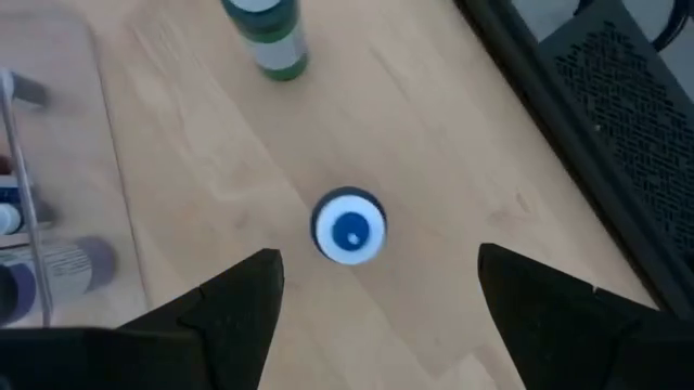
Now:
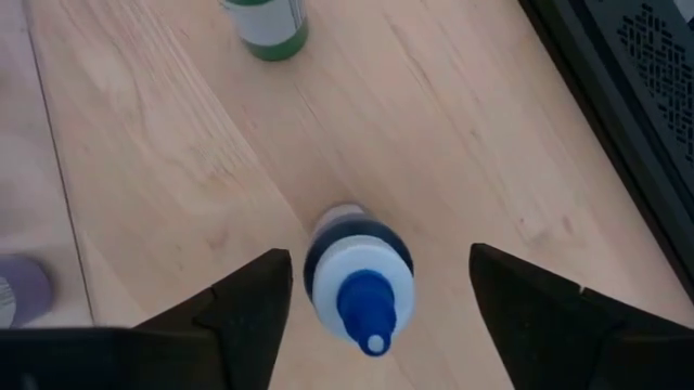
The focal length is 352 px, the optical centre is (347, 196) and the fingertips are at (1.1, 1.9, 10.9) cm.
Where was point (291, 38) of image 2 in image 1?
[295, 63]
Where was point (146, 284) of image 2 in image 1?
[186, 258]
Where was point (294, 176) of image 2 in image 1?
[300, 171]
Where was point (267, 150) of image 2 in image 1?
[278, 150]
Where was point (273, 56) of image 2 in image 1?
[282, 77]
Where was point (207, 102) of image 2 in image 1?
[231, 114]
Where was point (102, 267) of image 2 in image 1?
[150, 246]
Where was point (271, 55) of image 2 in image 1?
[280, 77]
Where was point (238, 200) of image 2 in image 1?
[256, 190]
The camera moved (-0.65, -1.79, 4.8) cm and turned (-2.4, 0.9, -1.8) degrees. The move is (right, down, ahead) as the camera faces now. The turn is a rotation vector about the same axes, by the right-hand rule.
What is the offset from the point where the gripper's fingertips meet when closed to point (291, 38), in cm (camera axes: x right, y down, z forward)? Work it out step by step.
Match in image 1: (295, 63)
Lens distortion: small
Without the rotation = (295, 63) rotated by (2.4, -0.9, 1.8) degrees = (293, 44)
Parallax in y = 44 - 38 = 6 px, too small to triangulate
Estimated depth ~ 15.9 cm
Right of the camera = (x - centre x) * depth / focal length = (291 - 347) * 15.9 / 352 = -2.5 cm
Down from the camera = (y - centre y) * depth / focal length = (38 - 196) * 15.9 / 352 = -7.1 cm
Offset = (right, down, depth) - fingertips = (-2.5, -7.1, 15.9) - (1.1, 1.9, 10.9) = (-3.6, -9.0, 5.0) cm
Would closing now pinch that exact spot? no
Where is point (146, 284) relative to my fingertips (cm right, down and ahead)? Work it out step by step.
Match in image 1: (186, 258)
Lens distortion: small
Without the rotation = (186, 258) rotated by (2.4, -0.9, 1.8) degrees = (179, 238)
Parallax in y = 238 - 284 = -46 px
Pixels from centre = 238 - 196 = 42 px
Depth = (focal length * move down - pixels from centre * move ahead) / parallax = (352 * (-1.79) - 42 * 4.8) / (-46) = (-630.08 - 201.6) / (-46) = -831.68 / (-46) = 18.1 cm
Right of the camera = (x - centre x) * depth / focal length = (146 - 347) * 18.1 / 352 = -10.3 cm
Down from the camera = (y - centre y) * depth / focal length = (284 - 196) * 18.1 / 352 = 4.5 cm
Offset = (right, down, depth) - fingertips = (-10.3, 4.5, 18.1) - (1.1, 1.9, 10.9) = (-11.4, 2.6, 7.2) cm
Would closing now pinch that exact spot? no
